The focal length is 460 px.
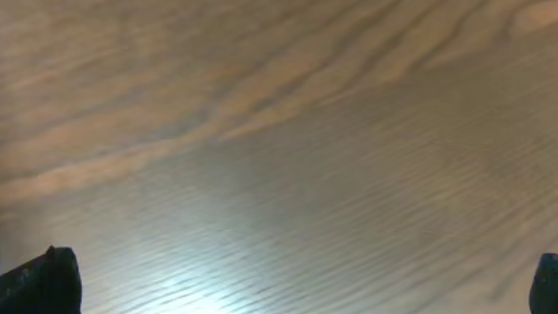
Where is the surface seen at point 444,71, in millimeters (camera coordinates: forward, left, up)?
(312, -117, 61)

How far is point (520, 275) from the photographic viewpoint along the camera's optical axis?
0.332m

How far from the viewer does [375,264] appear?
0.327 metres

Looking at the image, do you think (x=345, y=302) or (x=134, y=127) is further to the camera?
(x=345, y=302)

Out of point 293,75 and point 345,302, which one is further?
point 345,302

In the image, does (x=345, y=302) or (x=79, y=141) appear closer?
(x=79, y=141)

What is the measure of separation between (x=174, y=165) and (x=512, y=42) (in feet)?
0.827

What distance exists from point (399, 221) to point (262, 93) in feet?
0.433

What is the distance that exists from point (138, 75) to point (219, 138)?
0.068 meters

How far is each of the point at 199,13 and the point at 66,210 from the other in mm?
158

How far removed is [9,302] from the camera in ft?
0.256

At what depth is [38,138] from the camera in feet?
1.011

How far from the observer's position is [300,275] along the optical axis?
326 mm

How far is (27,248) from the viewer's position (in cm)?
31.6

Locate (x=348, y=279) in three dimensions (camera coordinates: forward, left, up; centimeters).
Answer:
(32.8, -5.0, -8.6)

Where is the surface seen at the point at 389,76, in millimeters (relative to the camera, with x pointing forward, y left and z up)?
(311, -77, 56)

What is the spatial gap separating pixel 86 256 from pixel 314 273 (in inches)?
6.09

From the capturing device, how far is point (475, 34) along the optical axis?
0.310 m

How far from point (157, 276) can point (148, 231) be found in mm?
32

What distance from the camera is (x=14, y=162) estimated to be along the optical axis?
0.309m

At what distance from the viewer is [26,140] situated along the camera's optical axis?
308mm
